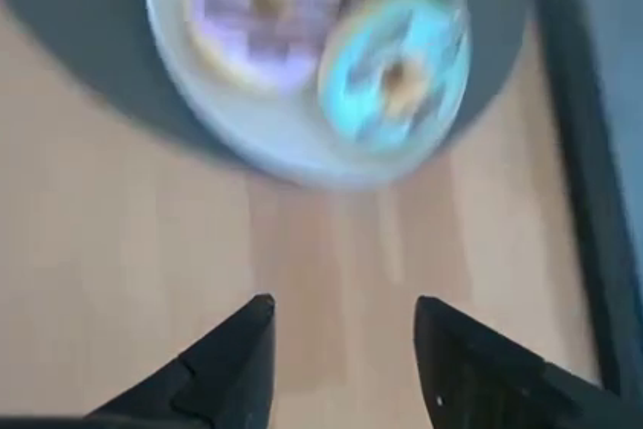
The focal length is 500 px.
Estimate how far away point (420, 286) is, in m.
0.308
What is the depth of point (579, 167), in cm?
36.1
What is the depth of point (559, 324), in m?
0.346
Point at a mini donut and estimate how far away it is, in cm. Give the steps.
Pixel: (260, 17)
Endpoints: (190, 32), (329, 32)
Size in pixels = 329 − 190 = 139 px
Actual size ≈ 7.3 cm
Distance from the camera = focal length × actual size / size in pixels = 500 × 7.3 / 139 = 26.3 cm
